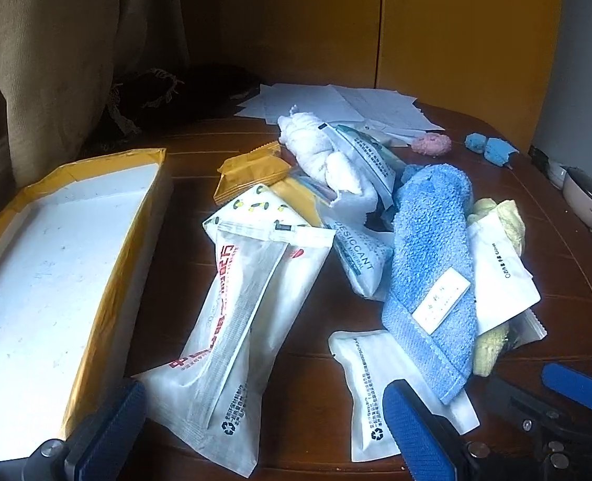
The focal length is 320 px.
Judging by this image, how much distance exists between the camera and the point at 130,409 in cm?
8.4

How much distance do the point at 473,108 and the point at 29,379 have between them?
2.832 ft

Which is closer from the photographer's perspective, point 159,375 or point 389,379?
point 159,375

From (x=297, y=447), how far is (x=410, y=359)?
0.251ft

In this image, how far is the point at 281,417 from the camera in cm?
14.5

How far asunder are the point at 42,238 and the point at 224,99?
16.49 inches

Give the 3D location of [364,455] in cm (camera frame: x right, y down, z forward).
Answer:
(3.6, 10.0, 12.7)

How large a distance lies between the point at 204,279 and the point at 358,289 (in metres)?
0.107

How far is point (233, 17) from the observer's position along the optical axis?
544mm

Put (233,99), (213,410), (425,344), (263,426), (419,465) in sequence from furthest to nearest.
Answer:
(233,99), (425,344), (263,426), (213,410), (419,465)

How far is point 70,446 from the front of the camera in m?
0.056

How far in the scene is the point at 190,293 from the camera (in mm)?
203

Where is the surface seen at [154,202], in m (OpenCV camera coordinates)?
(-0.104, -0.031, 0.224)

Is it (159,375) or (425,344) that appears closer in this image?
(159,375)

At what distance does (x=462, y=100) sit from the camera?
2.043 feet

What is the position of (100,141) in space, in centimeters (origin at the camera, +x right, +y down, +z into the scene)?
(-27.5, -15.6, 39.2)

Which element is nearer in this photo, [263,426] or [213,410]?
[213,410]

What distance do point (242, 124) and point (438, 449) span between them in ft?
1.497

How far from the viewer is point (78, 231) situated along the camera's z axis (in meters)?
0.247

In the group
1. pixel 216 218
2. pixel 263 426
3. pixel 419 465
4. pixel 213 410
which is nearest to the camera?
pixel 419 465

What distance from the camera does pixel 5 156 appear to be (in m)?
0.245

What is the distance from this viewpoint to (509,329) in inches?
6.73

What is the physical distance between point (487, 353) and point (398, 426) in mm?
98
